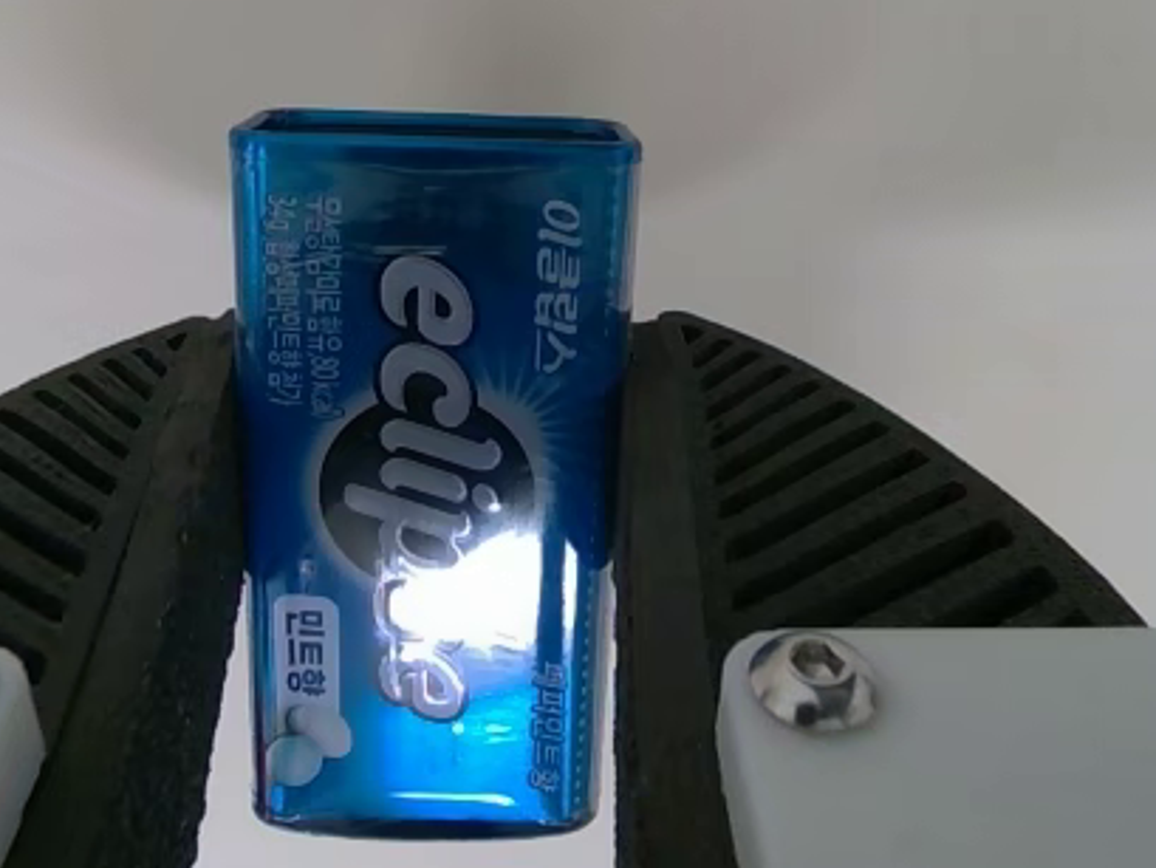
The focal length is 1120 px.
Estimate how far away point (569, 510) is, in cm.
10.8
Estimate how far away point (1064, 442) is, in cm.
18.1
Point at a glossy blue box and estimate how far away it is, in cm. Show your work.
Pixel: (431, 261)
Opposite edges: (435, 117), (435, 832)
Size in pixels = 832 - 117 = 715 px
True size ≈ 7.2 cm
Depth = focal length · true size / size in pixels = 1120 · 7.2 / 715 = 11.3 cm
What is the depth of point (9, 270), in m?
0.17
